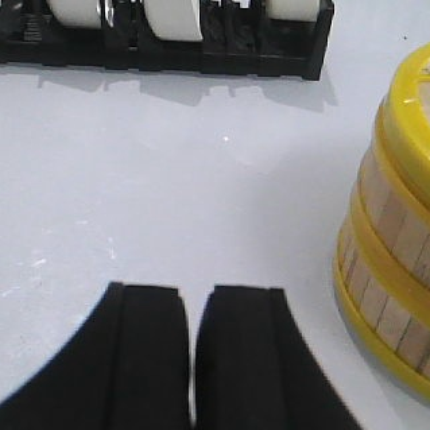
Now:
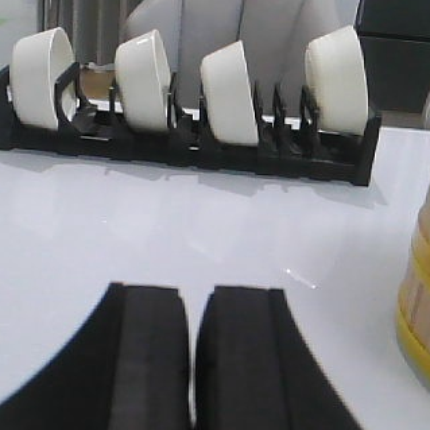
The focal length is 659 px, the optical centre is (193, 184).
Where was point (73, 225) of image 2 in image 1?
[5, 167]
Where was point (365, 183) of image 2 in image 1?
[316, 77]
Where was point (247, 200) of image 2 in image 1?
[191, 111]
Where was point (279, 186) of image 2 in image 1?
[226, 88]
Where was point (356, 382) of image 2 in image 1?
hidden
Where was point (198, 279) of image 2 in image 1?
[138, 229]
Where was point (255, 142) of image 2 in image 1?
[199, 38]
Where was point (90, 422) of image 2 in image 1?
on the gripper
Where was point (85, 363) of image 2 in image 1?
on the gripper
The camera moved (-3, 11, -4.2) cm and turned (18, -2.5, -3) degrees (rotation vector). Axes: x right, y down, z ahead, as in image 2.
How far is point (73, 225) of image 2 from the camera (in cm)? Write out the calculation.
In image 1: (5, 167)
Lens distortion: small
Corrected for the turn = (5, 167) rotated by (-18, 2.5, 3) degrees = (25, 369)
Parallax in y = 369 - 225 = 144 px
Pixels from centre = 369 - 184 = 185 px
Depth = (focal length * move down - pixels from centre * move ahead) / parallax = (659 * 11 - 185 * (-4.2)) / 144 = (7249 - (-777)) / 144 = 8026 / 144 = 55.7 cm
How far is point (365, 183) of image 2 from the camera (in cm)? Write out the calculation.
In image 1: (316, 77)
Lens distortion: small
Corrected for the turn = (316, 77) rotated by (-18, 2.5, 3) degrees = (346, 293)
Parallax in y = 293 - 183 = 110 px
Pixels from centre = 293 - 184 = 109 px
Depth = (focal length * move down - pixels from centre * move ahead) / parallax = (659 * 11 - 109 * (-4.2)) / 110 = (7249 - (-457.8)) / 110 = 7706.8 / 110 = 70.1 cm
